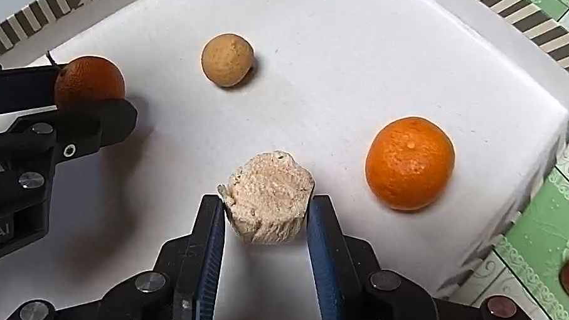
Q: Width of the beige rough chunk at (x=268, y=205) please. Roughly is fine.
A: Approximately 3 cm
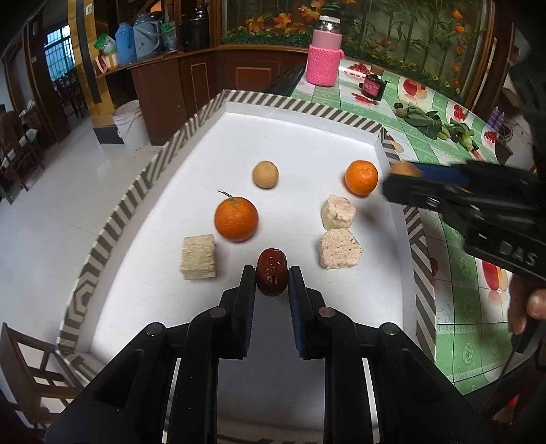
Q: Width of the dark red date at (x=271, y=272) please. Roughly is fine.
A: Approximately 2 cm
